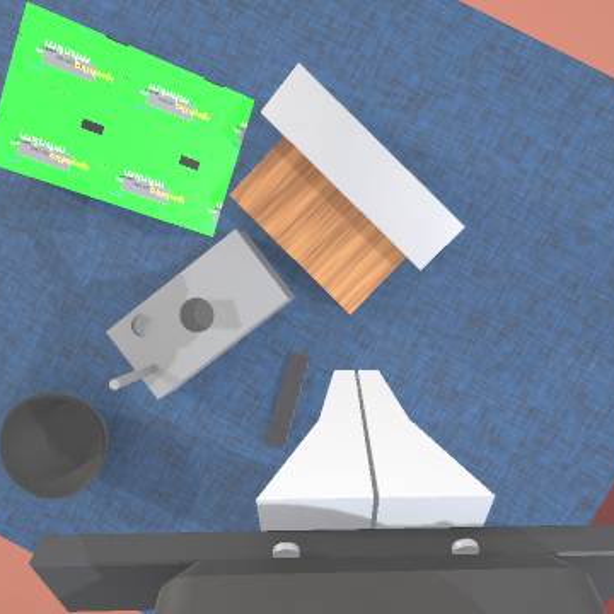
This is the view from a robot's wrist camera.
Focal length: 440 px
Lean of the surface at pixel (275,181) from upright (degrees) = 90
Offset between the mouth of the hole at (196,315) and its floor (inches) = 1.4
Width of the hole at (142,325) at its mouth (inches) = 0.8
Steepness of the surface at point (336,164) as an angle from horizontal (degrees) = 12
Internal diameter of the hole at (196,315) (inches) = 1.3
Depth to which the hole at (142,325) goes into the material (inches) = 0.2
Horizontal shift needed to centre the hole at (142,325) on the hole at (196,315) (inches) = 2.1
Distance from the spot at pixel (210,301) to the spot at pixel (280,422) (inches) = 5.4
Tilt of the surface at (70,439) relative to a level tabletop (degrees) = 0
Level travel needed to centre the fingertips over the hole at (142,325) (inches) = 7.8
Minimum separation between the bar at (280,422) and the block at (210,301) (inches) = 1.6
